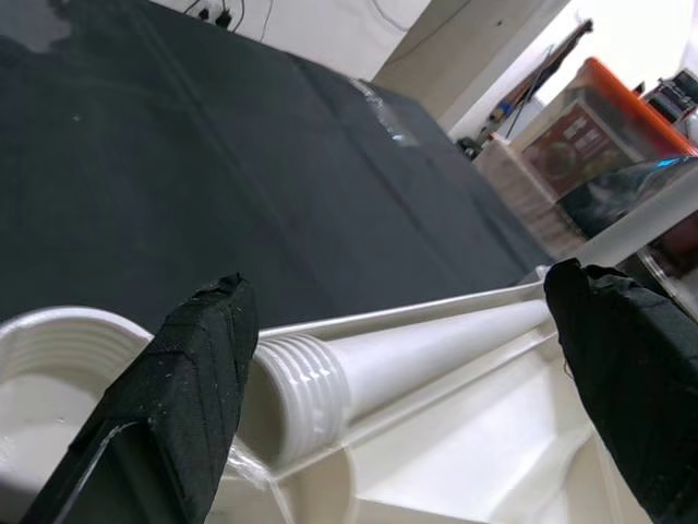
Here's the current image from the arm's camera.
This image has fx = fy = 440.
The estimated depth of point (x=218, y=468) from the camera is 3.1 inches.
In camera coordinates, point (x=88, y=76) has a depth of 11.3 inches.
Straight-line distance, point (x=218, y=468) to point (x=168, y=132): 10.8 inches.
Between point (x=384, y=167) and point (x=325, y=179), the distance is 5.1 inches.
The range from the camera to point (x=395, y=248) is 15.7 inches.
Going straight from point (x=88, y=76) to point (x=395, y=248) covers 10.4 inches.
